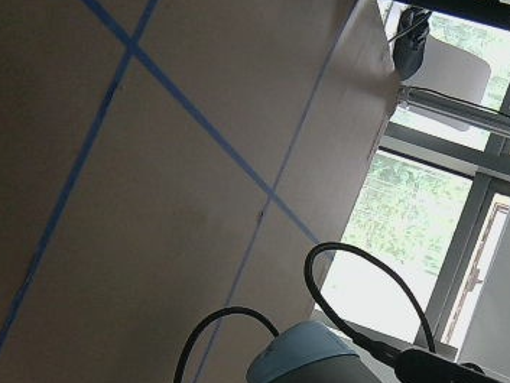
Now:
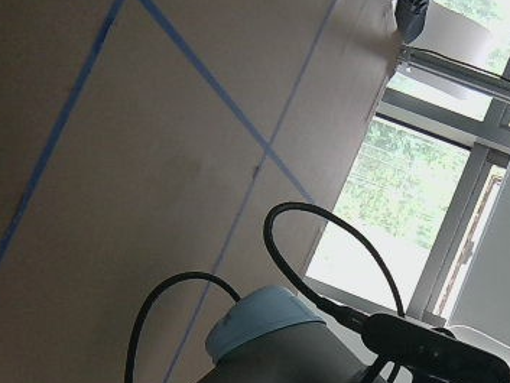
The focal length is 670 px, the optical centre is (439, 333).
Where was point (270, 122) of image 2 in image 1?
[273, 168]
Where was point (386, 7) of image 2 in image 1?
[383, 50]
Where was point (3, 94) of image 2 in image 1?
[14, 163]
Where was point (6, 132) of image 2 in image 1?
[17, 198]
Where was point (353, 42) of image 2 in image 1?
[353, 86]
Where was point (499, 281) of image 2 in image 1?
[506, 308]
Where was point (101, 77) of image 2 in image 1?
[108, 139]
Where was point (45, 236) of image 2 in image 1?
[56, 294]
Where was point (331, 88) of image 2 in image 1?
[333, 132]
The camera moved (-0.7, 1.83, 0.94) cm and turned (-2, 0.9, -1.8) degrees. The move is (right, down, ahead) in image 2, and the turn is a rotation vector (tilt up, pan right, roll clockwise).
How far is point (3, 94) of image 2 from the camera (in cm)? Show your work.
Same point in image 1: (14, 163)
Lens distortion: small
Without the rotation = (14, 163) rotated by (2, -0.9, 1.8) degrees = (1, 122)
Parallax in y = 122 - 94 = 28 px
Pixels from centre = 122 - 333 = -211 px
Depth = (focal length · move down - pixels from centre · move ahead) / parallax = (670 · 1.83 - (-211) · 0.94) / 28 = (1226.1 - (-198.34)) / 28 = 1424.44 / 28 = 50.9 cm
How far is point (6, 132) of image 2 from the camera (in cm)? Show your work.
Same point in image 1: (17, 198)
Lens distortion: small
Without the rotation = (17, 198) rotated by (2, -0.9, 1.8) degrees = (4, 158)
Parallax in y = 158 - 132 = 26 px
Pixels from centre = 158 - 333 = -175 px
Depth = (focal length · move down - pixels from centre · move ahead) / parallax = (670 · 1.83 - (-175) · 0.94) / 26 = (1226.1 - (-164.5)) / 26 = 1390.6 / 26 = 53.5 cm
